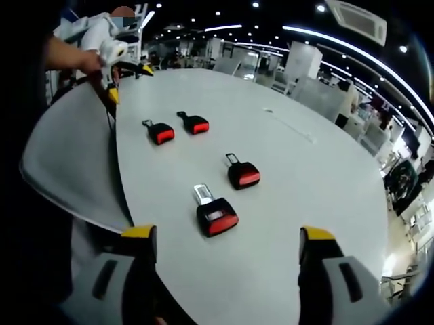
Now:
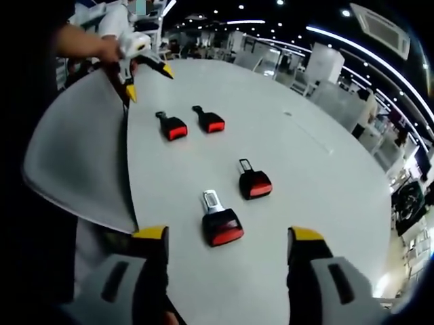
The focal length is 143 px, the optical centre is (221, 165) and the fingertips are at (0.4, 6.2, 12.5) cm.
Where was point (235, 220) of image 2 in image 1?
[229, 208]
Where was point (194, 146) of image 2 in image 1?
[181, 147]
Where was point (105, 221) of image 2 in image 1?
[99, 219]
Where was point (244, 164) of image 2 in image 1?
[231, 158]
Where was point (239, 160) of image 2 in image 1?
[226, 154]
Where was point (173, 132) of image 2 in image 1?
[161, 136]
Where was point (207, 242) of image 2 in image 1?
[203, 232]
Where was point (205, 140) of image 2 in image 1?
[191, 141]
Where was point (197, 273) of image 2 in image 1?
[197, 265]
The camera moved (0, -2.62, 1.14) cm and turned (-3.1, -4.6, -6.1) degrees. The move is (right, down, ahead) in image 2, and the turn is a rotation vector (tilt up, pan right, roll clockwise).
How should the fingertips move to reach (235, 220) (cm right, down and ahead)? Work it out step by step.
In image 1: (229, 208)
Lens distortion: too large to triangulate
Depth by eye ≈ 18.7 cm
Right of the camera ≈ 1.9 cm
Down from the camera ≈ 7.6 cm
From the fingertips = (right, down, depth) − fingertips = (1.9, 7.6, 18.7) − (0.4, 6.2, 12.5) = (1.5, 1.4, 6.2) cm
Would closing now pinch that exact spot? no
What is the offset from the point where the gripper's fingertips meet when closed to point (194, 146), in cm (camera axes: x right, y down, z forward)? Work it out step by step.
In image 1: (181, 147)
Lens distortion: too large to triangulate
Depth by eye ≈ 31.2 cm
Right of the camera ≈ -6.1 cm
Down from the camera ≈ -4.2 cm
From the fingertips = (right, down, depth) − fingertips = (-6.1, -4.2, 31.2) − (0.4, 6.2, 12.5) = (-6.5, -10.4, 18.7) cm
Would closing now pinch that exact spot? no
